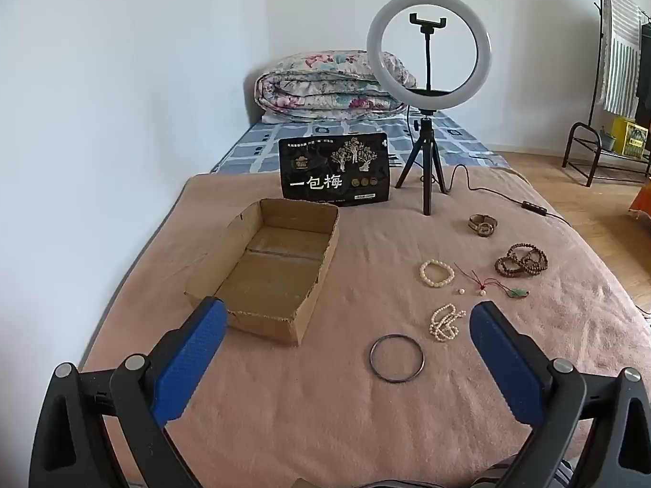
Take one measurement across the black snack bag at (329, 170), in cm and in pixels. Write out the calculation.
Actual size ≈ 23.6 cm
Endpoints: (280, 173), (389, 167)
Size in pixels = √((389 - 280)² + (173 - 167)²) = 109 px
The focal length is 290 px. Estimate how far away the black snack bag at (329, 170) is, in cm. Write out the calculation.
Depth = focal length × actual size / size in pixels = 290 × 23.6 / 109 = 62.8 cm
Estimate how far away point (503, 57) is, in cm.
156.5
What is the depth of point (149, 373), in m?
0.06
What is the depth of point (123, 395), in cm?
4.9
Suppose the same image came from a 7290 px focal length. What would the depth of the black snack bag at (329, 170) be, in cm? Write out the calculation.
Depth = focal length × actual size / size in pixels = 7290 × 23.6 / 109 = 1578.4 cm
